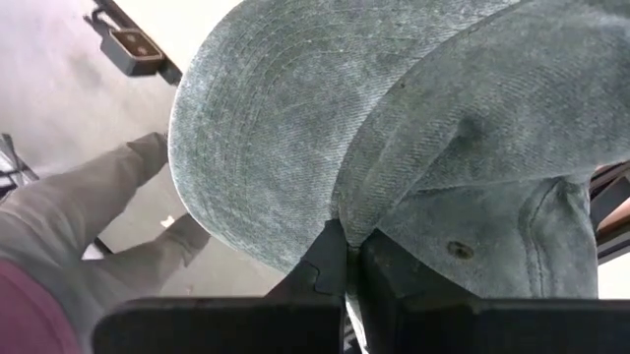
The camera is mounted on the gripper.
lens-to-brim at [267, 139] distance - 127mm.
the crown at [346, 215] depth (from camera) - 95mm.
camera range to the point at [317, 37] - 114mm.
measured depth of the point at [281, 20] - 116mm.
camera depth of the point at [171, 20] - 370mm.
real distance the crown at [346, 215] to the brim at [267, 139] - 50mm.
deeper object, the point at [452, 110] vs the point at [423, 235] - The point at [423, 235].
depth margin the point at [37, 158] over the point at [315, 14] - 1708mm.
